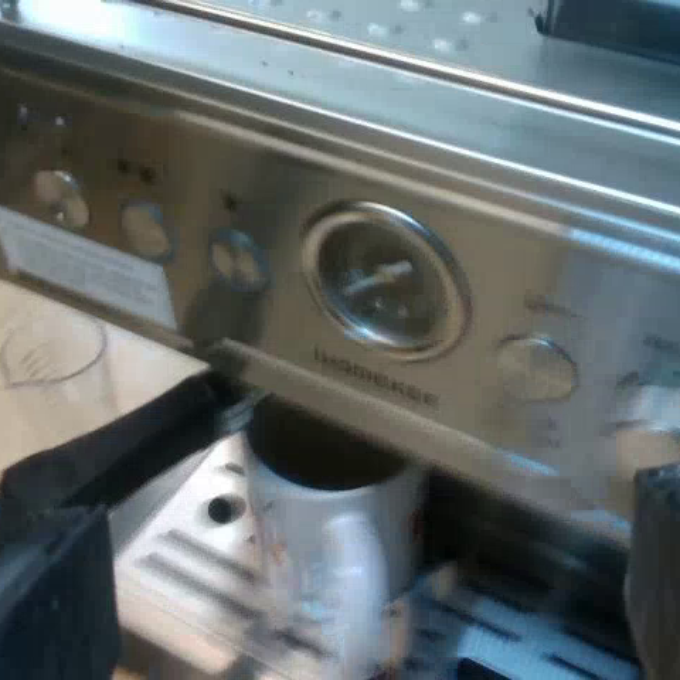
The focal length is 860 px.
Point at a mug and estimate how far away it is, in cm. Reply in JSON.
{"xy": [336, 502], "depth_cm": 34.5}
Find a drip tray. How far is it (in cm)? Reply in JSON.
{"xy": [191, 598], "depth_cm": 40.7}
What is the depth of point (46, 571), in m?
0.090
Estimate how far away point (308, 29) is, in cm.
22.7
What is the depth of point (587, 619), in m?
0.401
